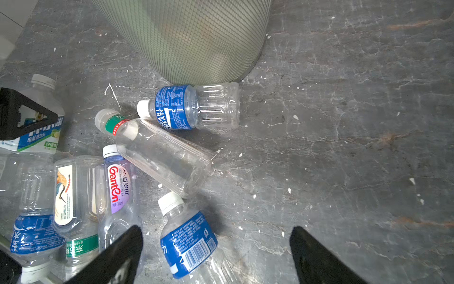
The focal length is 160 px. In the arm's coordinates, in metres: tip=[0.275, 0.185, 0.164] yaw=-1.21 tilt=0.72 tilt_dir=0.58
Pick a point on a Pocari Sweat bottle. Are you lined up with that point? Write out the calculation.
Pocari Sweat bottle: pixel (197, 262)
Spot straight below the gripper: (234, 202)
Error right in the picture ≈ -0.039 m
Error up in the picture ≈ -0.056 m
Picture right, in the arm's axes = (cos(yaw), sin(yaw)) = (cos(-1.21), sin(-1.21)) = (0.353, -0.936)
Picture up, in the arm's axes = (-sin(yaw), cos(yaw)) = (0.936, 0.353)
Move = error right · picture right + error up · picture up = -0.039 · (0.353, -0.936) + (-0.056) · (0.936, 0.353) = (-0.066, 0.017) m
Goal = tip + move = (0.275, 0.185) + (-0.066, 0.017) = (0.209, 0.202) m
Distance to move = √((-0.066)² + 0.017²) = 0.068 m
Lined up (within 0.02 m)? 0.068 ≥ 0.02, so no
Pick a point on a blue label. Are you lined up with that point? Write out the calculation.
Blue label: pixel (189, 244)
Spot straight below the gripper: (234, 202)
Error right in the picture ≈ -0.049 m
Error up in the picture ≈ -0.038 m
Picture right, in the arm's axes = (cos(yaw), sin(yaw)) = (cos(-1.21), sin(-1.21)) = (0.353, -0.936)
Picture up, in the arm's axes = (-sin(yaw), cos(yaw)) = (0.936, 0.353)
Move = error right · picture right + error up · picture up = -0.049 · (0.353, -0.936) + (-0.038) · (0.936, 0.353) = (-0.053, 0.032) m
Goal = tip + move = (0.275, 0.185) + (-0.053, 0.032) = (0.222, 0.217) m
Distance to move = √((-0.053)² + 0.032²) = 0.062 m
Lined up (within 0.02 m)? 0.062 ≥ 0.02, so no
